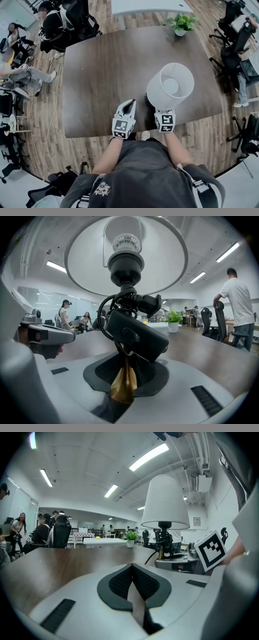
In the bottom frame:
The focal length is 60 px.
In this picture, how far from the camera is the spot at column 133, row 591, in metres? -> Depth: 0.174m.
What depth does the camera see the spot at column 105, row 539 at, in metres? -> Somewhere near 1.227m.
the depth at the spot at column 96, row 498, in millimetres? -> About 3486mm.
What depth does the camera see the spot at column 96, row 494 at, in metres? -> Maybe 3.361m.
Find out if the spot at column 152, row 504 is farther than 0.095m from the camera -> Yes.
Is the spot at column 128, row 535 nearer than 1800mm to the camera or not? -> Yes.
